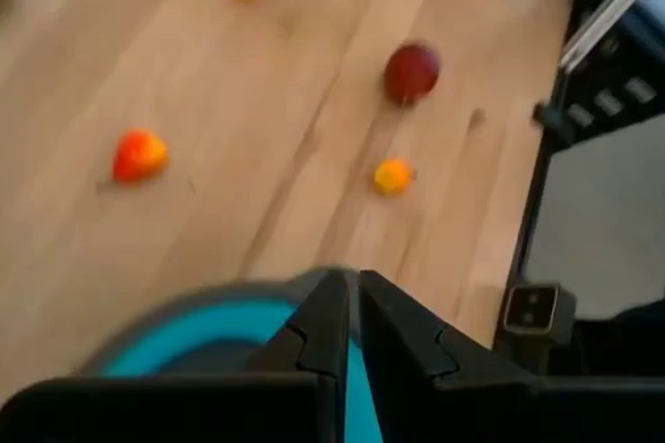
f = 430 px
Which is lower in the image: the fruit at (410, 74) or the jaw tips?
The jaw tips.
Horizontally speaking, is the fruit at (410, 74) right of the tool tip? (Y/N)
Y.
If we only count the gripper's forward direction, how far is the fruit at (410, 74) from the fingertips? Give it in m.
0.274
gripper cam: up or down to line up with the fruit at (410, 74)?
up
